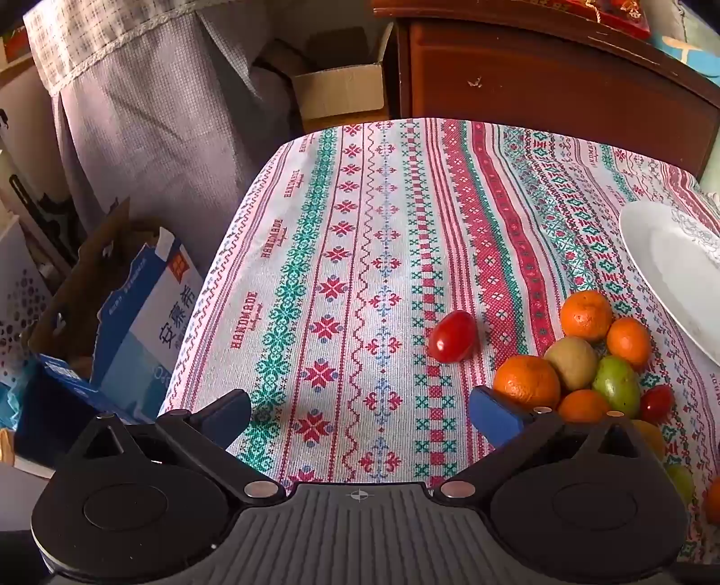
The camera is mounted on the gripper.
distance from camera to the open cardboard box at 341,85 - 38.6 cm.
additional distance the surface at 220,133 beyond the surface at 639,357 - 22.8 cm.
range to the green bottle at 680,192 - Green bottle not found.
